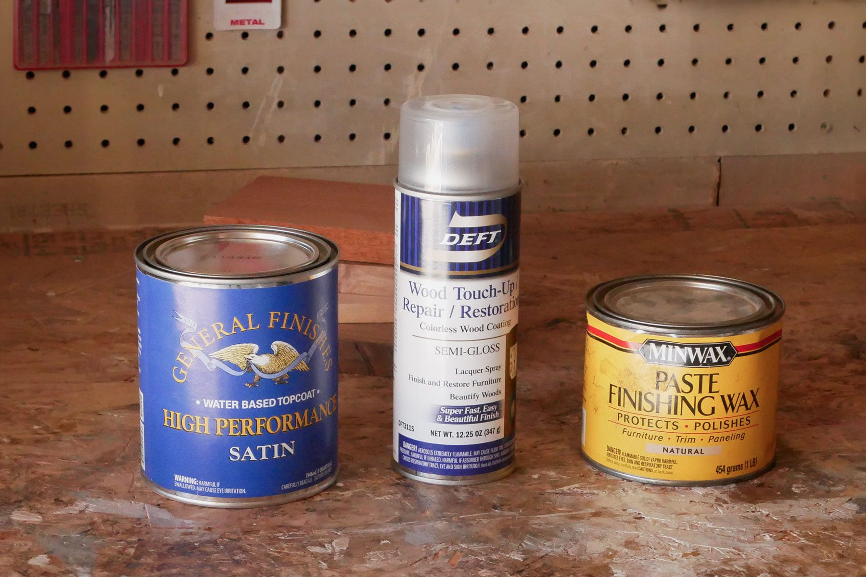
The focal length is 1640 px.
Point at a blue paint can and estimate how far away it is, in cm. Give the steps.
Location: (236, 365)
Edges: (236, 228), (239, 505)
Apparent size = √((239 - 236)² + (505 - 228)²) = 277 px
Real size ≈ 14.6 cm
Distance from the camera = focal length · real size / apparent size = 1640 · 14.6 / 277 = 86.4 cm
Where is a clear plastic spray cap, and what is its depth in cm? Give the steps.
Location: (458, 144)
Edges: (400, 144), (517, 143)
Apparent size = √((517 - 400)² + (144 - 143)²) = 117 px
Real size ≈ 6.1 cm
Distance from the camera = focal length · real size / apparent size = 1640 · 6.1 / 117 = 85.5 cm
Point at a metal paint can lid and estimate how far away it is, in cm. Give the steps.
Location: (235, 254)
Edges: (135, 254), (337, 253)
Apparent size = √((337 - 135)² + (254 - 253)²) = 202 px
Real size ≈ 11.0 cm
Distance from the camera = focal length · real size / apparent size = 1640 · 11.0 / 202 = 89.3 cm
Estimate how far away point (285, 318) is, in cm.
85.2
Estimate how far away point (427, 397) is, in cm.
89.3
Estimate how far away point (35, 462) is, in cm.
92.4
